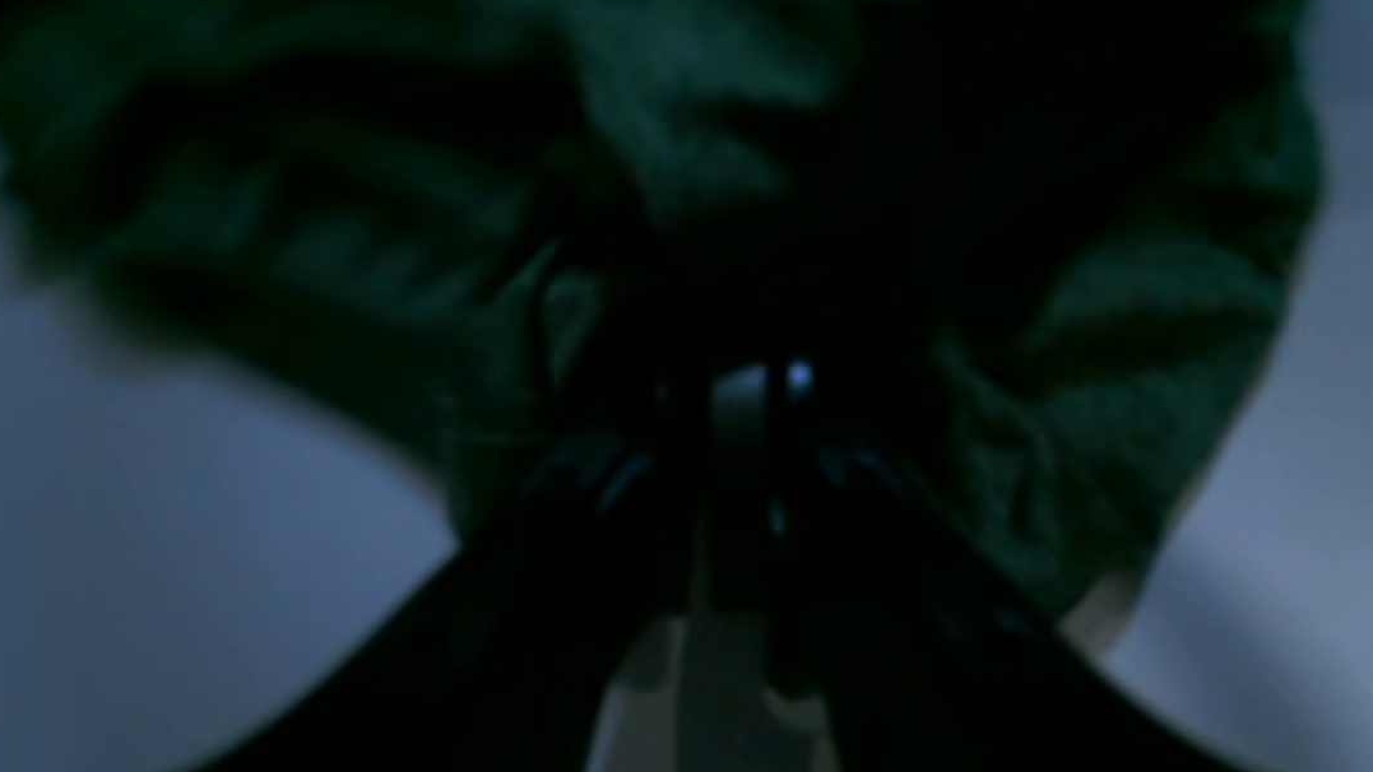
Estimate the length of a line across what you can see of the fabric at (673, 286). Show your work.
Actual span ≈ 22.5 cm
Edges: (78, 286), (1288, 286)
Span in pixels = 1288 - 78 = 1210 px
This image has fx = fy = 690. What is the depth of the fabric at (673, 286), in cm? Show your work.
Distance = focal length * actual span / span in pixels = 690 * 22.5 / 1210 = 12.8 cm
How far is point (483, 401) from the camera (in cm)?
12.2
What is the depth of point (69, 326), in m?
0.143
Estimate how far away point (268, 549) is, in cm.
13.0
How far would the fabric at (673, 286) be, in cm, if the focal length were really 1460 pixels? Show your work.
Distance = focal length * actual span / span in pixels = 1460 * 22.5 / 1210 = 27.1 cm
